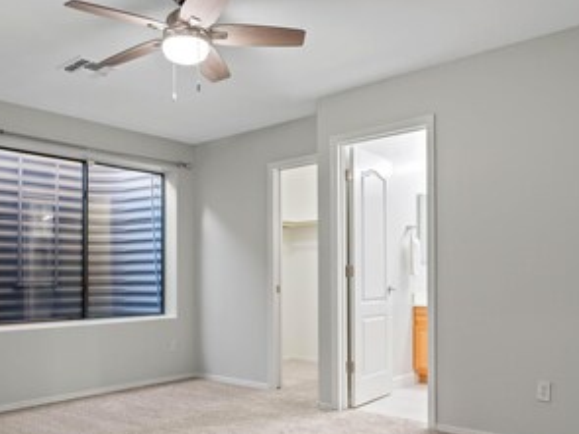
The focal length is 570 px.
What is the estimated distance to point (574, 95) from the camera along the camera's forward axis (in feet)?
11.6

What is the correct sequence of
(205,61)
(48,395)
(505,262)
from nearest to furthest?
(205,61)
(505,262)
(48,395)

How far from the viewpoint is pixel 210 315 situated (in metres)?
5.89

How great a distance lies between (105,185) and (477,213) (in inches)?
138

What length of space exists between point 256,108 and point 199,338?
2.50m

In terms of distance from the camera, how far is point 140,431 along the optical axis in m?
3.76

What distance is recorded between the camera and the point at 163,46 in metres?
2.97

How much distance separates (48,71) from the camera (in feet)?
13.1

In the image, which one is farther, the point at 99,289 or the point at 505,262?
the point at 99,289

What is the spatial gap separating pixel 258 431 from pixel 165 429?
0.65 metres

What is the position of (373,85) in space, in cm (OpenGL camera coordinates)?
(60, 94, -441)

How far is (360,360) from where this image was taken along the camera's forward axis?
15.1 ft

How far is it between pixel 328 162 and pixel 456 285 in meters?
1.41

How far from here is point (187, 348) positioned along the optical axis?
19.3 ft

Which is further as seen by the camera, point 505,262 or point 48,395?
point 48,395

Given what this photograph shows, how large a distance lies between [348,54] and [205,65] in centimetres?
109

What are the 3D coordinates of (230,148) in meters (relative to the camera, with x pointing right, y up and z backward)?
(-0.61, 0.67, -5.91)

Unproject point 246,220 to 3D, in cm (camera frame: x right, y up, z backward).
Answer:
(-44, -6, -568)

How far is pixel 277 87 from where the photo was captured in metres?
4.44

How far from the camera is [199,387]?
5288mm

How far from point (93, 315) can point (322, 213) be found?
2.43 meters

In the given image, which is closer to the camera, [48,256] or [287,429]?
[287,429]

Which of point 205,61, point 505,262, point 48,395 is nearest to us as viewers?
point 205,61
